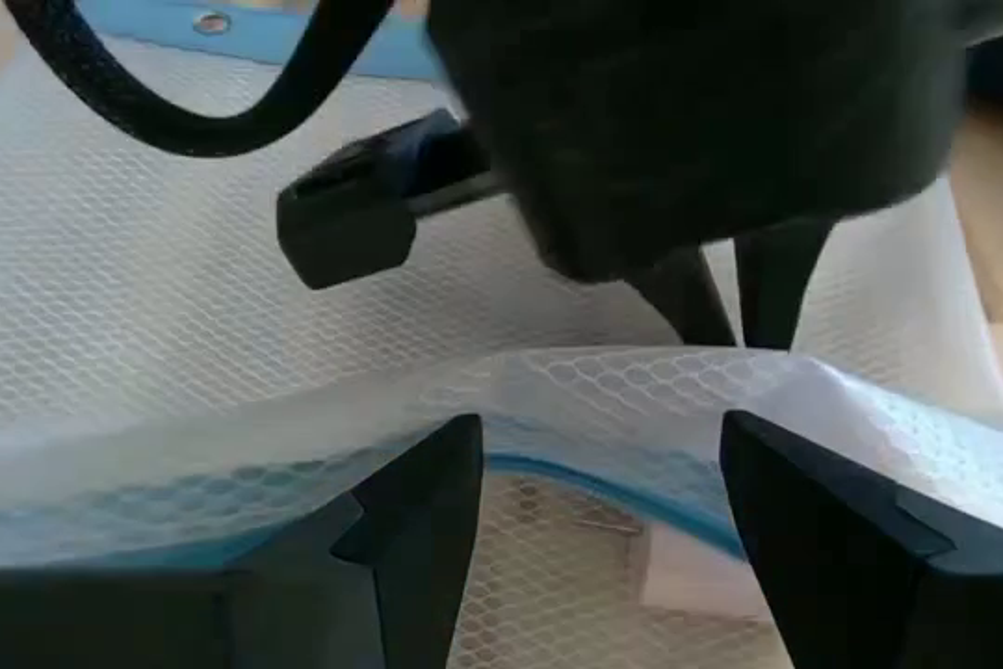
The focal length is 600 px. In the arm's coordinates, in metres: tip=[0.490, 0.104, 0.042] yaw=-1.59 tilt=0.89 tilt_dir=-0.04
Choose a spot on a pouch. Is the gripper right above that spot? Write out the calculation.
Pouch: pixel (595, 394)
Where the gripper would land: (585, 515)
Gap right in the image ≈ 0.000 m
Gap up in the image ≈ 0.018 m
Image right, in the arm's axes = (cos(yaw), sin(yaw)) = (cos(-1.59), sin(-1.59)) = (-0.019, -1.000)
Image up, in the arm's axes = (-sin(yaw), cos(yaw)) = (1.000, -0.019)
Move = gap right · image right + gap up · image up = 0.000 · (-0.019, -1.000) + 0.018 · (1.000, -0.019) = (0.018, 0.000) m
Goal = tip + move = (0.490, 0.104) + (0.018, 0.000) = (0.508, 0.104) m
Distance to move = √(0.018² + 0.000²) = 0.018 m
Lined up (within 0.02 m)? 0.018 < 0.02, so yes
